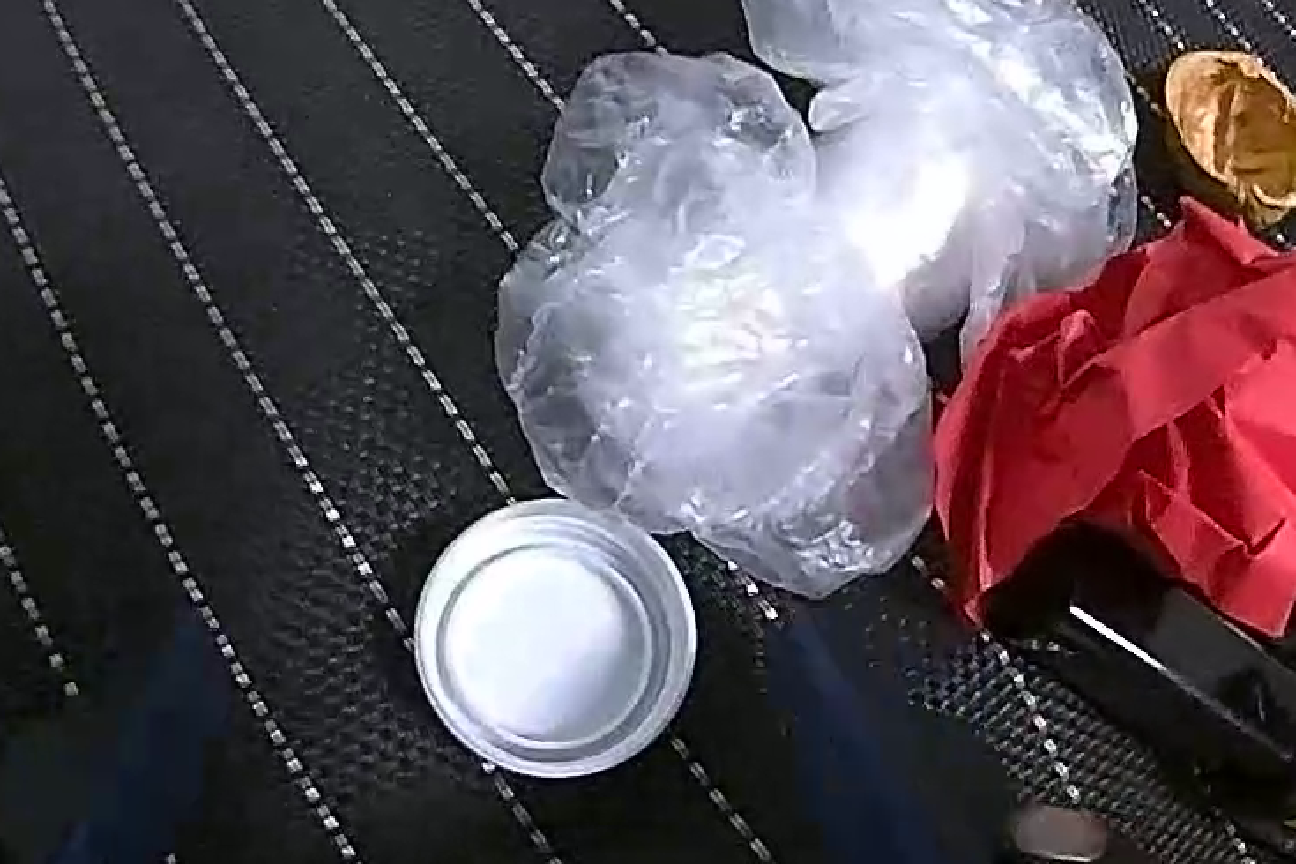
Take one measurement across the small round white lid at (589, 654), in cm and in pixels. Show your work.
Physical span ≈ 3.4 cm
Edge pixels: (418, 594), (688, 689)
Span in pixels = √((688 − 418)² + (689 − 594)²) = 286 px
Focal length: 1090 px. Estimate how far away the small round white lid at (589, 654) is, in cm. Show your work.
Depth = focal length × physical span ÷ span in pixels = 1090 × 3.4 ÷ 286 = 13.0 cm
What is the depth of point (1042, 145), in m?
0.125
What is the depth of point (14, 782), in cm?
8.1
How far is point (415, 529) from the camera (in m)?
0.136
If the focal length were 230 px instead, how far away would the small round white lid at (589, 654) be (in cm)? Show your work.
Depth = focal length × physical span ÷ span in pixels = 230 × 3.4 ÷ 286 = 2.7 cm
